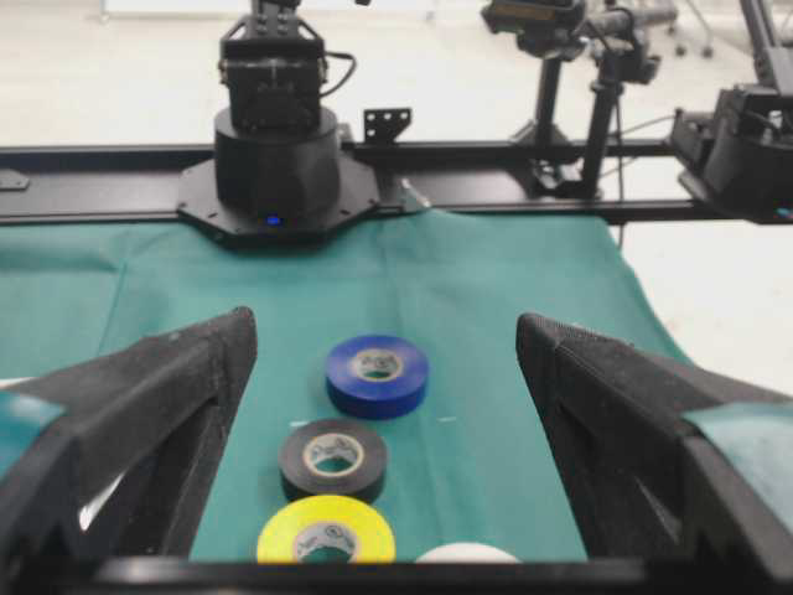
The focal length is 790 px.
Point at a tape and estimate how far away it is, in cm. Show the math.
Pixel: (378, 374)
Edge pixels: (327, 377), (426, 377)
Size in the image = 426 − 327 = 99 px
Physical size ≈ 7.1 cm
Distance = focal length × physical size / size in the image = 790 × 7.1 / 99 = 56.7 cm
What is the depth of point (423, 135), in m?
2.717
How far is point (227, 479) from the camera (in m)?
0.502
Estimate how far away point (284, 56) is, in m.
0.760
